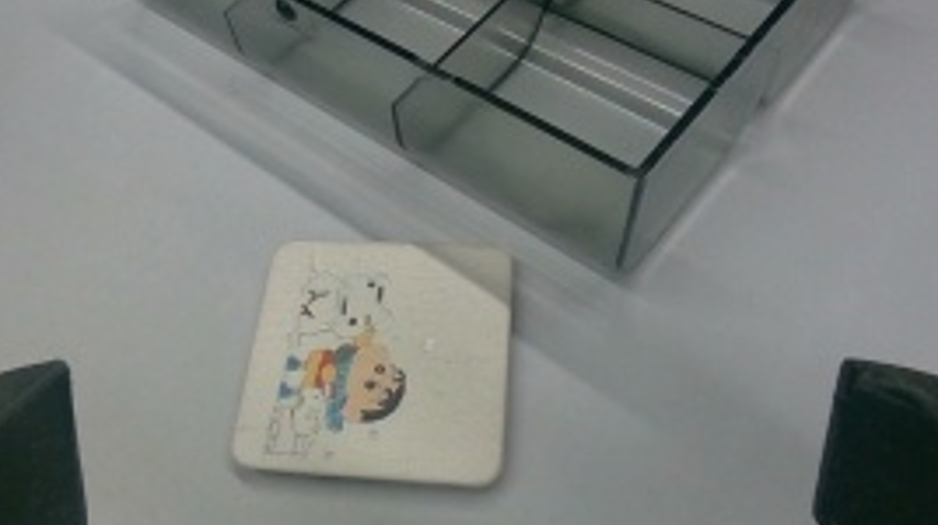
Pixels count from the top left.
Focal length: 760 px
Q: teleop here, will the small white card @ (379, 369) fit between the pads at 3.1 centimetres open?
[1] No
[2] Yes
A: 1
Q: Along the viewing direction, how far away is the small white card @ (379, 369)?
[1] 28.7 centimetres
[2] 16.6 centimetres
A: 2
